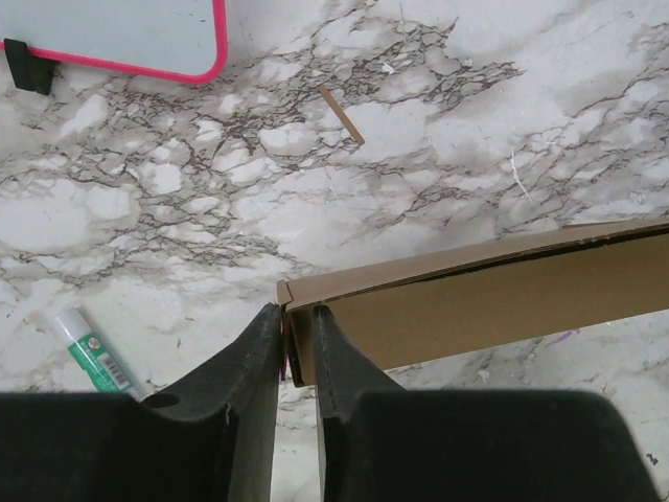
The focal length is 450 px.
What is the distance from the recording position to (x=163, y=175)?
1.033 feet

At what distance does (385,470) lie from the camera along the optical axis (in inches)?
1.25

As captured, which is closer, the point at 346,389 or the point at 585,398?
the point at 585,398

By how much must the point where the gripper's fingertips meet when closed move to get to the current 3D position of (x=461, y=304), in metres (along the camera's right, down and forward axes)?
(0.060, 0.000, 0.022)

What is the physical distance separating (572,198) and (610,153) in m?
0.040

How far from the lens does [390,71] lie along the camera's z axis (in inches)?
12.34

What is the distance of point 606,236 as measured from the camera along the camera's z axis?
184 millimetres

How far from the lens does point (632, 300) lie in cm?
18.8

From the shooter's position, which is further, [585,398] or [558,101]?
[558,101]

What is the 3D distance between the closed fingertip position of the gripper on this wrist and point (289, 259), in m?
0.170

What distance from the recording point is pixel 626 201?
316mm

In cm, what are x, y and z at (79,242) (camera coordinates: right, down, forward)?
(-18.2, -0.6, 31.6)

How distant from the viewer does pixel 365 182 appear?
0.315 m

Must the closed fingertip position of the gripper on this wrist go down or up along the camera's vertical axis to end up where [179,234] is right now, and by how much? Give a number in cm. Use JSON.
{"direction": "up", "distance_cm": 3.2}

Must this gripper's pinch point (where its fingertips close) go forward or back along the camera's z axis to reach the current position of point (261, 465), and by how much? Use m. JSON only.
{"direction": "back", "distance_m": 0.055}

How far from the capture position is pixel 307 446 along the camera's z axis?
0.321m

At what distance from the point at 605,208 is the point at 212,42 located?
27.9 cm

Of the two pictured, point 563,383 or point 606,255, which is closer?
point 606,255

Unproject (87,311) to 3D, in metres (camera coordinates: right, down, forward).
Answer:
(-0.178, 0.043, 0.318)

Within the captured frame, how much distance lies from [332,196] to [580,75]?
0.616ft

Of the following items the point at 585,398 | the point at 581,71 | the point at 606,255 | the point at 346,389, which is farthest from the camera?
the point at 581,71

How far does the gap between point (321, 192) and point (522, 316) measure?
0.173 m

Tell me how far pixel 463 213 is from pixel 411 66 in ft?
0.352

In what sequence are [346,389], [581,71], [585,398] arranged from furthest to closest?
[581,71] > [346,389] > [585,398]

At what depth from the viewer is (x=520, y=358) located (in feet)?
1.047

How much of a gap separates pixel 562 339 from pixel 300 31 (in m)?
0.281

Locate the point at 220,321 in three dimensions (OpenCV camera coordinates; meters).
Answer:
(-0.081, 0.050, 0.318)
